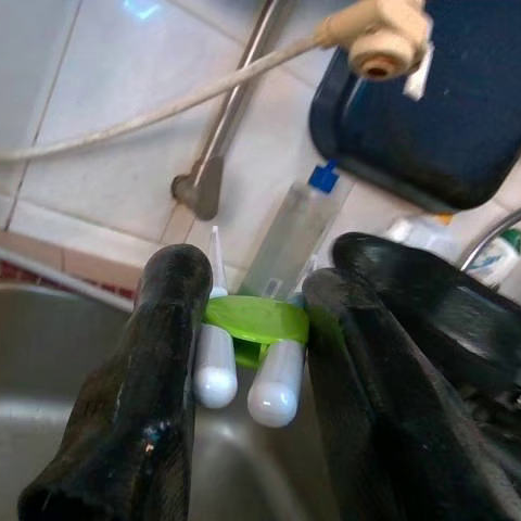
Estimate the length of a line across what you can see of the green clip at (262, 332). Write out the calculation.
Actual size ≈ 1.8 cm
Opposite edges: (223, 329), (307, 336)
Size in pixels = sqrt((307 - 223)^2 + (336 - 329)^2) = 84 px
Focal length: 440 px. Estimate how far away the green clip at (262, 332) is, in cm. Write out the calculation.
Depth = focal length * actual size / size in pixels = 440 * 1.8 / 84 = 9.4 cm
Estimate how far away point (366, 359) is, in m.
0.07
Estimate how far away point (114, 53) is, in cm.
42.6
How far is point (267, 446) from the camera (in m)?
0.53
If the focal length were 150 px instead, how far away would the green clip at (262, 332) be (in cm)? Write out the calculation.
Depth = focal length * actual size / size in pixels = 150 * 1.8 / 84 = 3.2 cm
